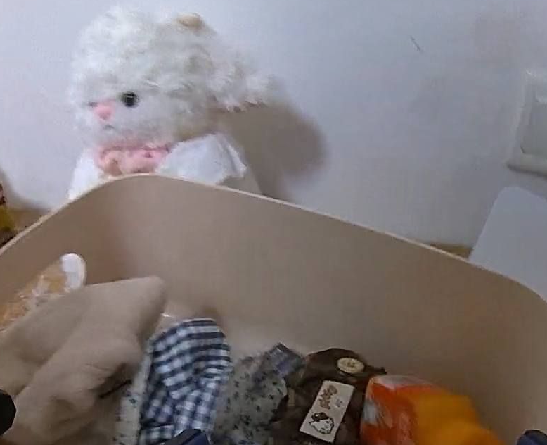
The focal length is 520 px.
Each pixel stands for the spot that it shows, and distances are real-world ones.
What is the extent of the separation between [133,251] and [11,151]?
27.2 cm

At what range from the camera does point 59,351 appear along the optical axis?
0.252m

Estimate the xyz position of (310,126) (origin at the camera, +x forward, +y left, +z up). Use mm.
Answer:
(450, -30, 83)

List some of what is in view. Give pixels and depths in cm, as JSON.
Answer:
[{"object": "beige bin", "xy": [304, 257], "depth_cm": 31.2}, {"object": "beige plush cloth", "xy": [79, 334], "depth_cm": 25.3}, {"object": "orange bottle", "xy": [424, 433], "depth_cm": 23.4}, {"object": "blue checked cloth", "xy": [181, 377], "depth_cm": 25.2}]

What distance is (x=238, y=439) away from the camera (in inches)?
10.32

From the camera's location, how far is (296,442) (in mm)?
245

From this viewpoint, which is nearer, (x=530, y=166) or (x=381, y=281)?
(x=381, y=281)

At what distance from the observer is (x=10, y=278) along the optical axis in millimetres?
291

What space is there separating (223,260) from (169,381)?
0.362 ft

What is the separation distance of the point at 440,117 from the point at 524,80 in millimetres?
77

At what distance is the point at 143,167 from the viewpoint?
1.184 ft

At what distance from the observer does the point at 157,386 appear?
25.0 centimetres

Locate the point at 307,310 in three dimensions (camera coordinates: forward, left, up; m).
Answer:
(0.327, -0.021, -0.055)

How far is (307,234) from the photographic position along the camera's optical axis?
0.306m

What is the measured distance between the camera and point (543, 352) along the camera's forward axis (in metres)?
0.223

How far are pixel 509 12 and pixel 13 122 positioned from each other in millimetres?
478

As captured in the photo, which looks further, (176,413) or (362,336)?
(362,336)

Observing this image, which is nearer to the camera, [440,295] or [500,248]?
[440,295]
